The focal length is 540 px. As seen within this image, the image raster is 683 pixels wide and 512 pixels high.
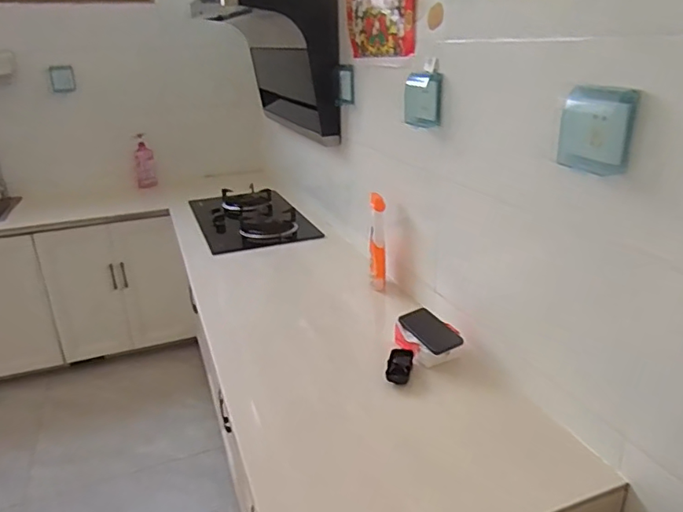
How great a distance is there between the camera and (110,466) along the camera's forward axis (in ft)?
5.571

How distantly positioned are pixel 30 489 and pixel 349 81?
152.8cm

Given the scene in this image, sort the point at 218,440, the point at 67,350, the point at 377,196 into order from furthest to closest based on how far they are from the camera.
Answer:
the point at 67,350
the point at 218,440
the point at 377,196

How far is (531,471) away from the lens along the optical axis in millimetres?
928

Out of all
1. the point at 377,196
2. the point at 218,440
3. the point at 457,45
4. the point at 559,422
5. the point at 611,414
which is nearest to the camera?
the point at 611,414

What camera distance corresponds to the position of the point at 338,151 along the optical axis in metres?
1.725

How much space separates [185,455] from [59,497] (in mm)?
372

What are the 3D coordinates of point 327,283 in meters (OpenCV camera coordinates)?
(-0.047, 0.093, 1.786)

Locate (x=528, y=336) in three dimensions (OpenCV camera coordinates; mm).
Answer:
(339, 146, 965)

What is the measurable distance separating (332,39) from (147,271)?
3.746 ft

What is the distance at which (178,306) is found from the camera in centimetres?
215.7

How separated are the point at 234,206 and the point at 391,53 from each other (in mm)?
1005

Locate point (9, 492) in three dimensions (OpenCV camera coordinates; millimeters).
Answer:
(-970, 693, 1585)

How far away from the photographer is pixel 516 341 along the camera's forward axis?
0.994 m

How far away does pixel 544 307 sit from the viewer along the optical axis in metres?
0.933

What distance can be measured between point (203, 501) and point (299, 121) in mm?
1486

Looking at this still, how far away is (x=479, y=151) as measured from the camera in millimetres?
1062

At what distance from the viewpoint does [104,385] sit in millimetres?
2043

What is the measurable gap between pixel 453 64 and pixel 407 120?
0.566 ft

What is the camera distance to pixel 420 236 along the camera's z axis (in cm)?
135.3

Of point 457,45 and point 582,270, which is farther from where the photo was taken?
point 457,45

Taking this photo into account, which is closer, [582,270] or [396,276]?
[582,270]

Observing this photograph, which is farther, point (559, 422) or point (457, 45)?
point (457, 45)
